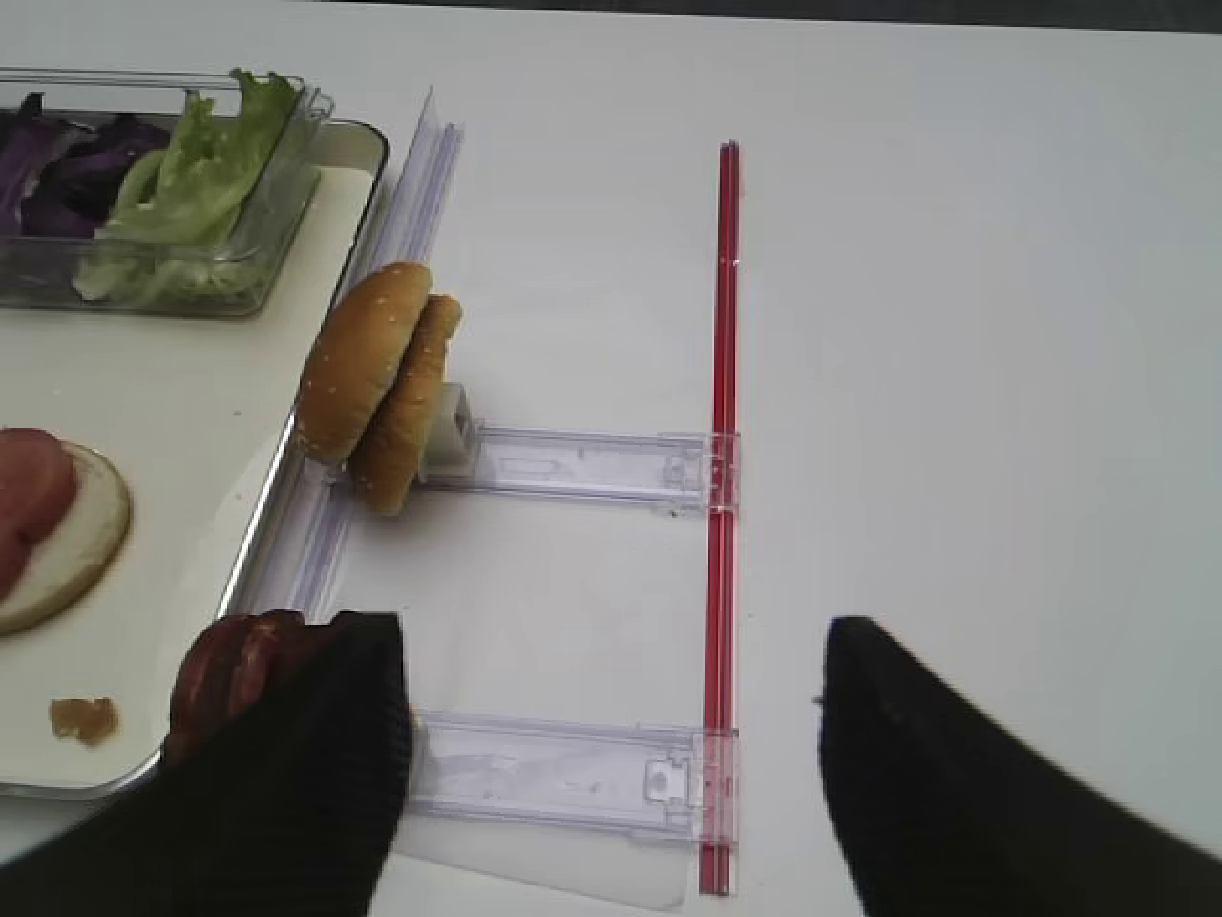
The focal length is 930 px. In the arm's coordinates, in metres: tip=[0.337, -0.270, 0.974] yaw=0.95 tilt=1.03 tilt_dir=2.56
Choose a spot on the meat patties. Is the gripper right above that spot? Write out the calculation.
Meat patties: at (237, 667)
Spot straight below the gripper: below the picture
Offset right in the picture ≈ -0.126 m
Offset up in the picture ≈ 0.072 m
Picture right, in the arm's axes = (cos(yaw), sin(yaw)) = (cos(0.95), sin(0.95)) = (0.582, 0.813)
Picture up, in the arm's axes = (-sin(yaw), cos(yaw)) = (-0.813, 0.582)
Move = offset right × picture right + offset up × picture up = -0.126 × (0.582, 0.813) + 0.072 × (-0.813, 0.582) = (-0.132, -0.061) m
Target = tip + move = (0.337, -0.270) + (-0.132, -0.061) = (0.205, -0.331) m
Distance to move = √((-0.132)² + (-0.061)²) = 0.145 m
Lined up (within 0.02 m)? 0.145 ≥ 0.02, so no
